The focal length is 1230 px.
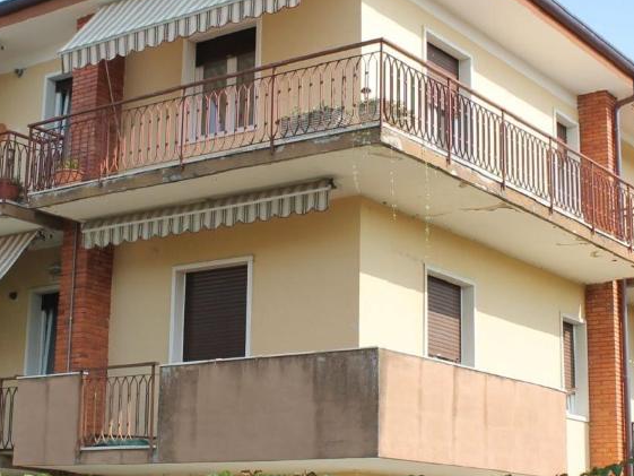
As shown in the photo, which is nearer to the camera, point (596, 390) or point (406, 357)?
point (406, 357)

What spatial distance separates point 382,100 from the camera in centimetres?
1438

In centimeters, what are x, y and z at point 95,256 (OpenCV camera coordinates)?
(-316, 26, 1746)

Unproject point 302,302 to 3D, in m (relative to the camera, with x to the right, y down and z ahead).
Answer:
(-0.19, 0.83, 15.77)

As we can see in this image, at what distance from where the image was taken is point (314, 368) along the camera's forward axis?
46.3ft

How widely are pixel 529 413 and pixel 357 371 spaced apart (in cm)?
326

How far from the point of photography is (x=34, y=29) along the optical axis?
19.2m

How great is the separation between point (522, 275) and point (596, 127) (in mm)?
3494

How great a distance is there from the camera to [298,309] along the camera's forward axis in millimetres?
15778

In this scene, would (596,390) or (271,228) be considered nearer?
(271,228)

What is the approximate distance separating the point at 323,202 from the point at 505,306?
172 inches

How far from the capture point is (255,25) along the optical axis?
1713 cm

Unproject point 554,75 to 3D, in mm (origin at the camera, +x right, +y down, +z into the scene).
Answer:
(3866, -2653, 20114)

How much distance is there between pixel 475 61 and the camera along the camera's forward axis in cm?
1830

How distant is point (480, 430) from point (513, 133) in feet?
14.0

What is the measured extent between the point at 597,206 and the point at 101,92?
7656 millimetres

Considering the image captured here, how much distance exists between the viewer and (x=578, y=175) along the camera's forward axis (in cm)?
1844

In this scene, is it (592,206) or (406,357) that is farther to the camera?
(592,206)

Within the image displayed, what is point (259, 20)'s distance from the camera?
17.1 metres

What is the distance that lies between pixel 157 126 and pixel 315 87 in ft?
7.86

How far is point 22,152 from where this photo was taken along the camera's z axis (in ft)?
61.6
